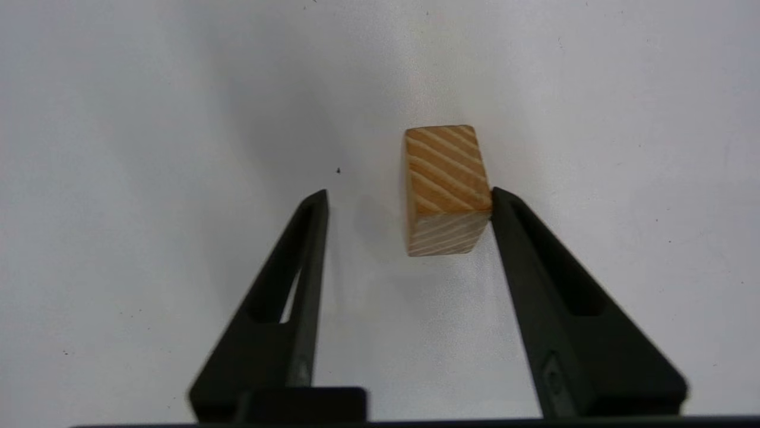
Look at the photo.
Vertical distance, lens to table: 14cm.
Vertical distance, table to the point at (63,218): 0cm.
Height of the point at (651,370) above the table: 8cm.
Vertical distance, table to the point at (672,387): 8cm.
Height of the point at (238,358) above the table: 7cm.
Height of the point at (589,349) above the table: 7cm.
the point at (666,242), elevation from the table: 0cm.
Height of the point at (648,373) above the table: 8cm.
